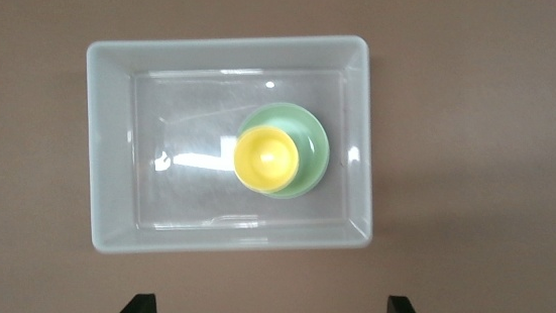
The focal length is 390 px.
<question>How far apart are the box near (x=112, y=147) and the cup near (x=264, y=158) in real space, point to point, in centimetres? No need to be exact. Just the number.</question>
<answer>19</answer>
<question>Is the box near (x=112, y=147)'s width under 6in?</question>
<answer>No.</answer>
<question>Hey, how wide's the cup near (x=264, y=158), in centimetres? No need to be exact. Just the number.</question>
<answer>8</answer>
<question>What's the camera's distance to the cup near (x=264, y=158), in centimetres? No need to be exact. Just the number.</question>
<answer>47</answer>
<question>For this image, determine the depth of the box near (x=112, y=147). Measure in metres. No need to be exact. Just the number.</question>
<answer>0.49</answer>
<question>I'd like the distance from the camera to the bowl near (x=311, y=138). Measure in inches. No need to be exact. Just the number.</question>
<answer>20</answer>
